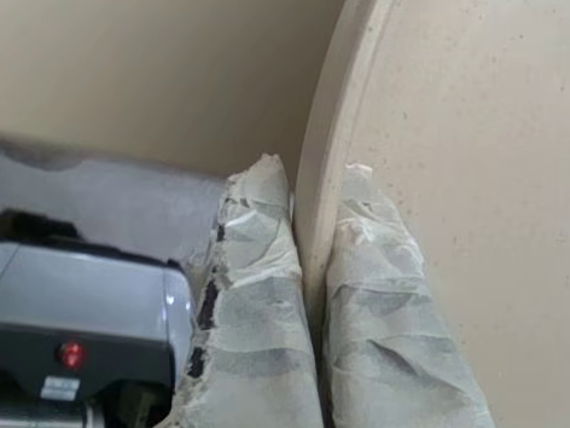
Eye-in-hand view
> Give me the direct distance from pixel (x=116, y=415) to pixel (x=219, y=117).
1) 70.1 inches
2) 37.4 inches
2)
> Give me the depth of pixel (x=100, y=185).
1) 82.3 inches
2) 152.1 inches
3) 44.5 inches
3)
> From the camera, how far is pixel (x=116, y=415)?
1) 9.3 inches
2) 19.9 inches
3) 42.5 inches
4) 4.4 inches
3)
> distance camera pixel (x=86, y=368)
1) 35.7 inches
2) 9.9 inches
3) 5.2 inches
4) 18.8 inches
1)
